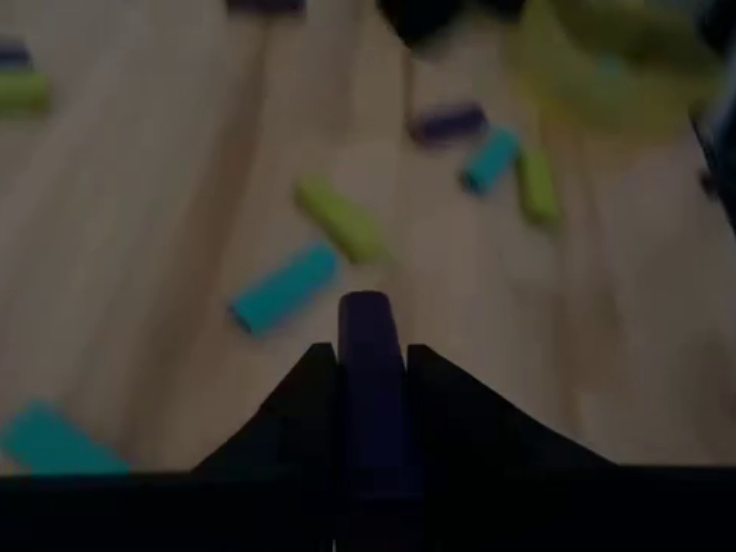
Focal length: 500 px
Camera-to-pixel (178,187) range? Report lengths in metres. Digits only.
0.330

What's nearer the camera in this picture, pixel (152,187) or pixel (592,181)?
pixel (152,187)

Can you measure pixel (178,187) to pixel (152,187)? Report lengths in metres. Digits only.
0.017

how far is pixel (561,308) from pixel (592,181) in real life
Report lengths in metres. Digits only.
0.156

